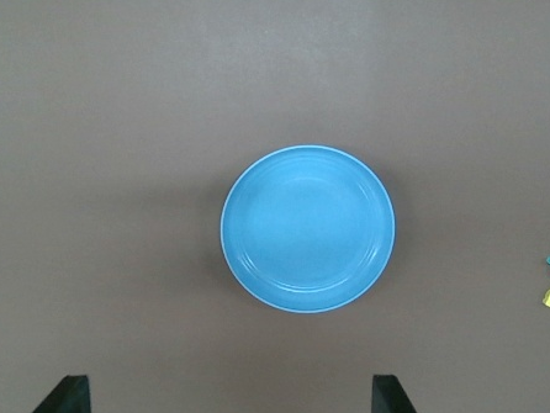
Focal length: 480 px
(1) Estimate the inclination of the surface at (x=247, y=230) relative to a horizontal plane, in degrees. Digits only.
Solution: 16
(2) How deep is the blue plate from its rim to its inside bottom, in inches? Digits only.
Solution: 0.7
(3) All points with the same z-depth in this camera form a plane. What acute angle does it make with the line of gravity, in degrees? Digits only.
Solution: 78
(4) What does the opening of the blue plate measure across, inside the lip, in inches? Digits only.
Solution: 7.3
